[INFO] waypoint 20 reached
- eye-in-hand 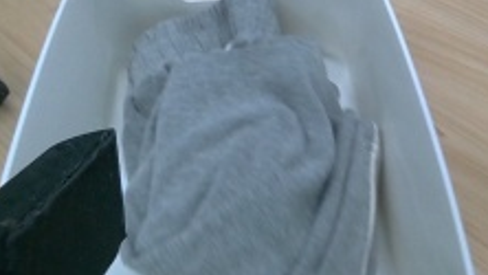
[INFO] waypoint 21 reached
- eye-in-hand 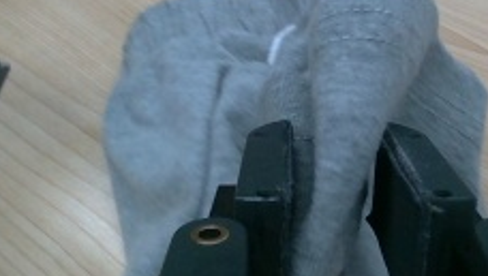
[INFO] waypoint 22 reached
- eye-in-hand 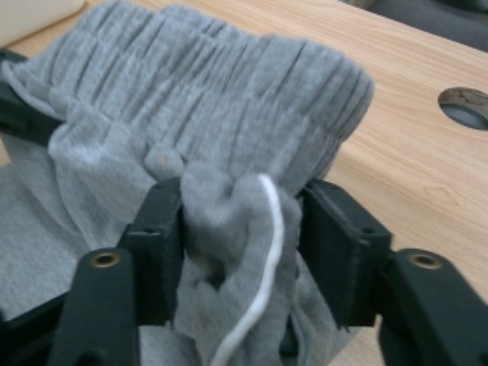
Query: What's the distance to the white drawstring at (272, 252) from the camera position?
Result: 8.1 cm
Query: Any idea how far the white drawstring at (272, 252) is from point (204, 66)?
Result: 6.7 cm
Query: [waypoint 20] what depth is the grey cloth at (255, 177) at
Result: 25.5 cm
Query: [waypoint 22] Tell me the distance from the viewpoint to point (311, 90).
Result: 9.5 cm
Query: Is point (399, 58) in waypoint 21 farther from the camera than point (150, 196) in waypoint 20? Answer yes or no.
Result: no
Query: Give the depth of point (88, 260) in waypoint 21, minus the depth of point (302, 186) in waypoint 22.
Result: 9.6 cm
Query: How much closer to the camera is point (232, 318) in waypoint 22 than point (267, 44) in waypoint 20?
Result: 22.4 cm
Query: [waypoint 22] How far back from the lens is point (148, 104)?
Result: 11.1 cm
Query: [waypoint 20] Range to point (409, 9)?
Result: 41.5 cm
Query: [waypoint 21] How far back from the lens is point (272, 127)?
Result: 9.8 cm
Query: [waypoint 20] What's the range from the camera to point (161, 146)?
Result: 27.6 cm
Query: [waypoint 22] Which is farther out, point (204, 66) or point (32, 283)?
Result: point (32, 283)
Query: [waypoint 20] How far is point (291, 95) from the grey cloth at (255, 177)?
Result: 5.8 cm
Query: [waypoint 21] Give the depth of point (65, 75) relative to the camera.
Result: 25.4 cm
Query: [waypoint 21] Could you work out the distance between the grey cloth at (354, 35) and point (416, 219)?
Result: 4.3 cm
